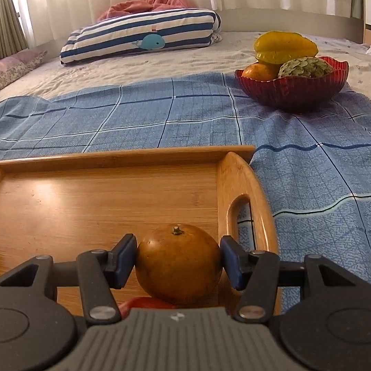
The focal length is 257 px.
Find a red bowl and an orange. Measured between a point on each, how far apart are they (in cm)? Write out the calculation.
Red bowl: at (291, 93), depth ≈ 34.7 cm
Orange: at (178, 268), depth ≈ 11.2 cm
Difference across the image ≈ 24.1 cm
Depth difference = 34.7 - 11.2 = 23.5 cm
Distance = √(difference across the image² + depth difference²) = √(24.1² + 23.5²) = 33.7 cm
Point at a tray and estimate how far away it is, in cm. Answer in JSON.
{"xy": [120, 158], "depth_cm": 28.0}
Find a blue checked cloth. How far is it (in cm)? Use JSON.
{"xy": [336, 172], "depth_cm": 23.2}
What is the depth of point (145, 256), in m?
0.12
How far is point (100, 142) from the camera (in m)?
0.36
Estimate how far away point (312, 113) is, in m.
0.37
